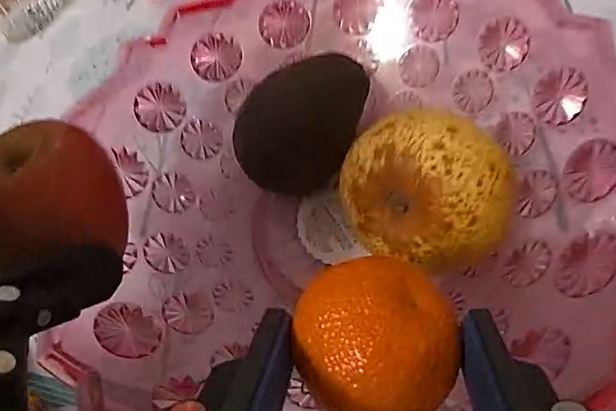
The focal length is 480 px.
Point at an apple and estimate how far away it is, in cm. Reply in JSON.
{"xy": [39, 196], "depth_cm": 11.7}
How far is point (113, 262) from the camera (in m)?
0.134
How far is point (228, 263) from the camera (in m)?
0.223
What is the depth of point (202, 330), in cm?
18.7
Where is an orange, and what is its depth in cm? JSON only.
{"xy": [375, 338], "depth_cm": 10.0}
